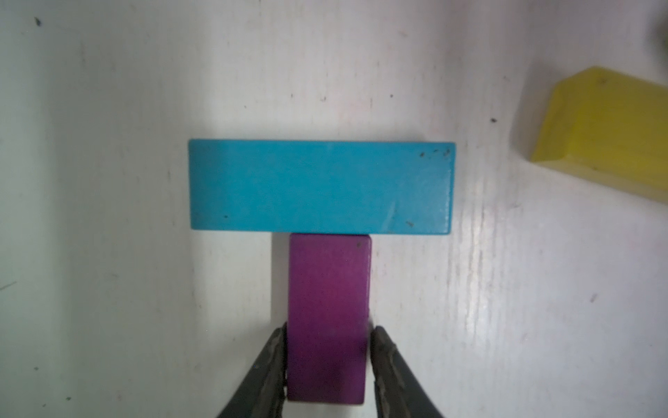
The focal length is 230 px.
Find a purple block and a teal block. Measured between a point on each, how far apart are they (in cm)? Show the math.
Purple block: pixel (327, 289), depth ≈ 8.3 cm
Teal block: pixel (321, 186), depth ≈ 7.8 cm
Gap across the image ≈ 3.4 cm
Depth gap = 8.3 − 7.8 = 0.5 cm
Total distance = √(gap across the image² + depth gap²) = √(3.4² + 0.5²) = 3.4 cm
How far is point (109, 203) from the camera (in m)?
0.10
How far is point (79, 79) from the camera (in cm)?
9.2
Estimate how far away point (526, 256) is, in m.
0.09
